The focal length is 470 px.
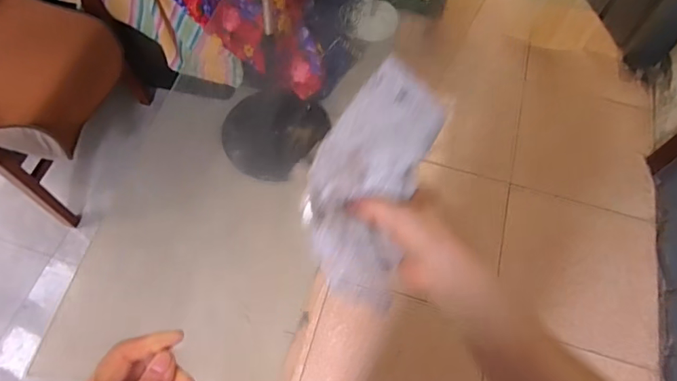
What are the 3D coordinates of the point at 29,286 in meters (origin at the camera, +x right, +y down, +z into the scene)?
(-0.918, 0.285, 1.387)

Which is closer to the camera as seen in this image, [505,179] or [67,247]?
[67,247]

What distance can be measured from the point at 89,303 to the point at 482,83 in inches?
65.50

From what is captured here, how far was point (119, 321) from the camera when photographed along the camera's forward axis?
4.735ft

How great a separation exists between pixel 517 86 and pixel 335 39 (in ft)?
2.617

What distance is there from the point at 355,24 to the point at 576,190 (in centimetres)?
112.0

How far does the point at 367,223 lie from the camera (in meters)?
0.391

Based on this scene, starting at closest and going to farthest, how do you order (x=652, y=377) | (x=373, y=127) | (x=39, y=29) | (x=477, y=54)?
(x=373, y=127), (x=39, y=29), (x=652, y=377), (x=477, y=54)

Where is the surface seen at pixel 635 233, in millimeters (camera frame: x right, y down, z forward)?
(987, 143, 1554)

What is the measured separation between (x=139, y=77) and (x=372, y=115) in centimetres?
122.5

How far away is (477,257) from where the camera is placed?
1578 millimetres

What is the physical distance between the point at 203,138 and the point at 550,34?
147.4 centimetres

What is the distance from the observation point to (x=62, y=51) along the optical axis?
1268 mm

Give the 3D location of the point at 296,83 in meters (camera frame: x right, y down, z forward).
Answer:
(-0.145, -0.367, 1.597)

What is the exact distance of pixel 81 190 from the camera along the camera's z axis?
140.9 cm

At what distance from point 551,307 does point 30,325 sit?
60.85 inches

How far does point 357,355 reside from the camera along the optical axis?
127.3cm

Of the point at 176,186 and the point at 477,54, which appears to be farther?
the point at 477,54

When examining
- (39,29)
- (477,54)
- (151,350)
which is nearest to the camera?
(151,350)

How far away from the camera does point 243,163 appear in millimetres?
1618

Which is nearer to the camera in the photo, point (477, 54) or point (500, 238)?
point (500, 238)

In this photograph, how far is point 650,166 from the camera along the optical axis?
5.647 ft

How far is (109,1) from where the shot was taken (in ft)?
4.357
